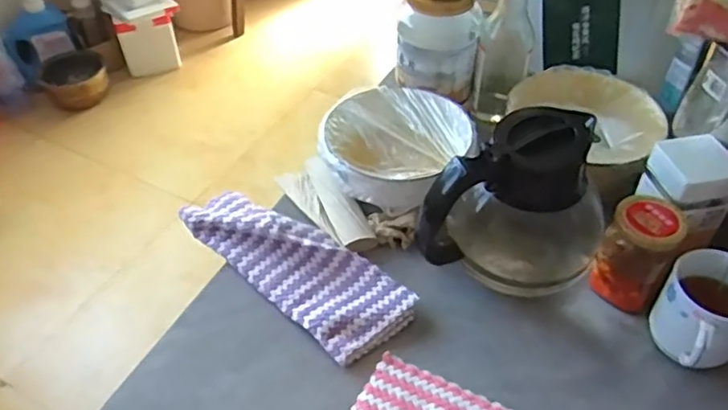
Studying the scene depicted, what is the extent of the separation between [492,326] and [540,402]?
86 millimetres

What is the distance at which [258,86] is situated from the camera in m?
1.914

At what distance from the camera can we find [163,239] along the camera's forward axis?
1.500m

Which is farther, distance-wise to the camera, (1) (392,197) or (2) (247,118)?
(2) (247,118)

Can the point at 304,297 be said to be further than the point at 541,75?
No

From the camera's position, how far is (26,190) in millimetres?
1605

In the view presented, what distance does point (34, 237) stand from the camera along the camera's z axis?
152.2 cm

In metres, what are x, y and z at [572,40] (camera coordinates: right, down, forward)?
(0.282, -0.222, 0.842)

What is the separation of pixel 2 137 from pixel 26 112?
10.7cm

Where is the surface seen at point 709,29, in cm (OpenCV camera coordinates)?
(31.8, -16.2, 57.5)

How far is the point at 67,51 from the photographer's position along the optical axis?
187.0cm

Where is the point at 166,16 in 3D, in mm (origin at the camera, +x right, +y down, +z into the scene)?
(-594, -567, 1877)

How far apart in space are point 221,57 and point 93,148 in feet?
1.741

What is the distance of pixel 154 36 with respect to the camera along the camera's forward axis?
1897 mm

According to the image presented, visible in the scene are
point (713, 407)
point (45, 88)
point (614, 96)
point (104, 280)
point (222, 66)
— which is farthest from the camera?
point (222, 66)

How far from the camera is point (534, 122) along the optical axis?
590mm

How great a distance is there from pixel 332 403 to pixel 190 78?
1.577 metres

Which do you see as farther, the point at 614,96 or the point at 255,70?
the point at 255,70

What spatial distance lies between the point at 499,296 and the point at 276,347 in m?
0.231

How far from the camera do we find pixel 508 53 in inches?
32.55

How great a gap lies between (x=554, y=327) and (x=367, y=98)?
1.129 ft

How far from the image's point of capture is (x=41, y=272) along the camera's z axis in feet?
4.777

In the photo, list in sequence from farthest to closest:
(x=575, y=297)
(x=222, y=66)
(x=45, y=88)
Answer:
(x=222, y=66)
(x=45, y=88)
(x=575, y=297)
